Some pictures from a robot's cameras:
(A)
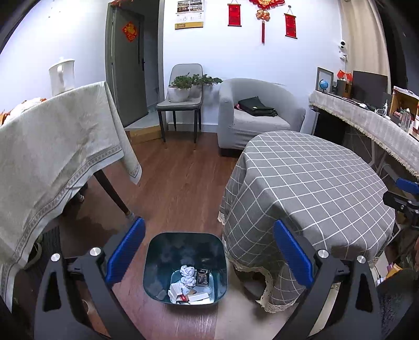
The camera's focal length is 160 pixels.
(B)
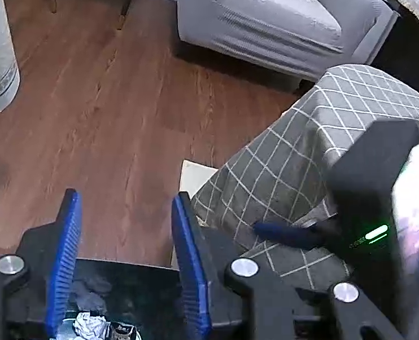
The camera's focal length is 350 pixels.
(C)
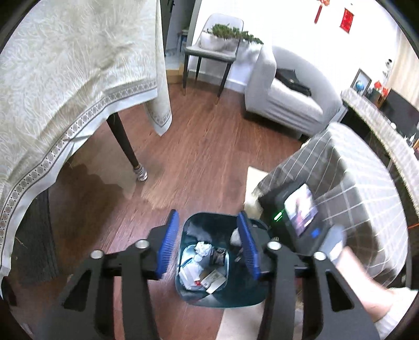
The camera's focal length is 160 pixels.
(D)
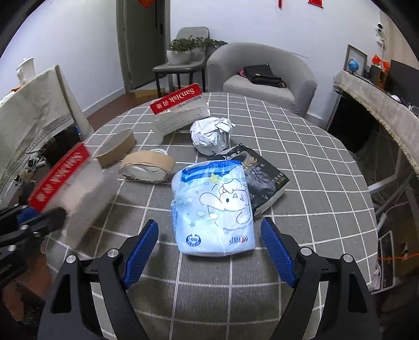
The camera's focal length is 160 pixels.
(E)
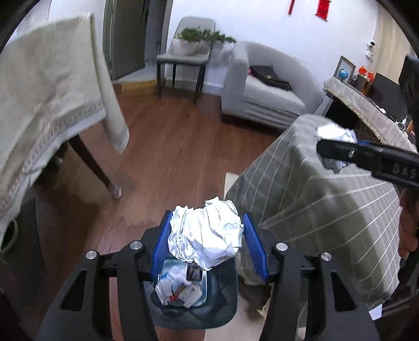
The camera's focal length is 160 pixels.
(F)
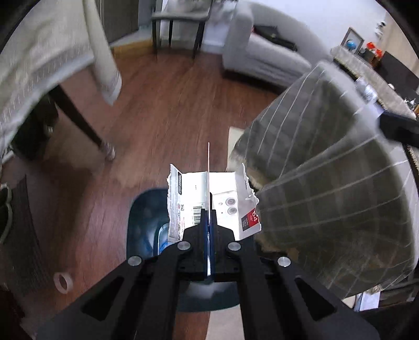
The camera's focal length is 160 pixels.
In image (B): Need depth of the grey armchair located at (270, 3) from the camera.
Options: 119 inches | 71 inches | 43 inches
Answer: 43 inches
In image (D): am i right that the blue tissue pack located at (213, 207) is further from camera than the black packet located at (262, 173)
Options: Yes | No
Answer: No
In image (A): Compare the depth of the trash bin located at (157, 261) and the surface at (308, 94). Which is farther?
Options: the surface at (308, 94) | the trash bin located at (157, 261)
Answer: the surface at (308, 94)
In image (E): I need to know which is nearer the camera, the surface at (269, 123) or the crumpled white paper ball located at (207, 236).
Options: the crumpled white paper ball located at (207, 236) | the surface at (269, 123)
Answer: the crumpled white paper ball located at (207, 236)
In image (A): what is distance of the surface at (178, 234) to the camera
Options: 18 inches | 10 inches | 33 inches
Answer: 18 inches
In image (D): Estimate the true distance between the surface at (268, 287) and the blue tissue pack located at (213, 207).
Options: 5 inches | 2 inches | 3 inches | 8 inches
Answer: 3 inches
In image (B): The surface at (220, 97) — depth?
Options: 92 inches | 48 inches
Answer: 48 inches
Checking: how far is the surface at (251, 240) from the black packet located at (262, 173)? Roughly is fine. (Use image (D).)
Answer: 3 inches
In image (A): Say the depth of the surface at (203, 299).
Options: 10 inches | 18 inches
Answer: 18 inches
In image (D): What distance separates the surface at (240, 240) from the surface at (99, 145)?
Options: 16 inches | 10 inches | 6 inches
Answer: 10 inches
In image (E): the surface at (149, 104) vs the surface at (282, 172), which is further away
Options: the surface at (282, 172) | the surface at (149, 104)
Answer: the surface at (149, 104)
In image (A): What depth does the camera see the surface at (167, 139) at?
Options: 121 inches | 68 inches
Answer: 68 inches
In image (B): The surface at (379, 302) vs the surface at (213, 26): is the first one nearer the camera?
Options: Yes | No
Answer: Yes
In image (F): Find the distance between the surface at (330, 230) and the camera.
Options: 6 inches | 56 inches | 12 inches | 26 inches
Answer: 6 inches
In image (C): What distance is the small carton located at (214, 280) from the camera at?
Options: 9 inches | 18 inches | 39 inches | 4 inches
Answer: 18 inches
